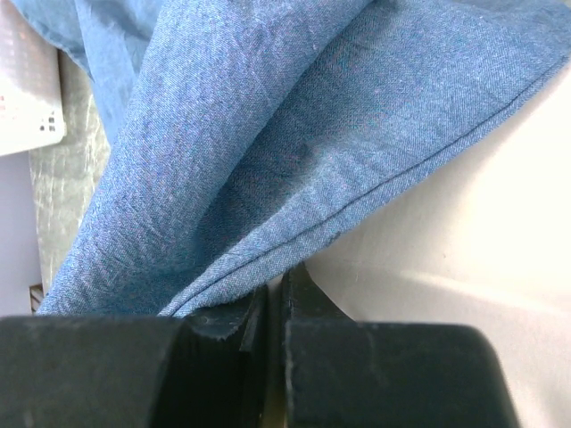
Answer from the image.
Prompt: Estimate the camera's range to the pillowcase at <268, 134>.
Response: 13 centimetres

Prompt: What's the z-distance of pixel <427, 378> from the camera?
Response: 3 centimetres

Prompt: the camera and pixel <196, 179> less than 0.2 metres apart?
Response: yes

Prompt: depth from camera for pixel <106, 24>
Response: 29 centimetres

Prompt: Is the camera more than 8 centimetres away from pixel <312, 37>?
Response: yes

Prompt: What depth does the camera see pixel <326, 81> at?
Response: 12 centimetres

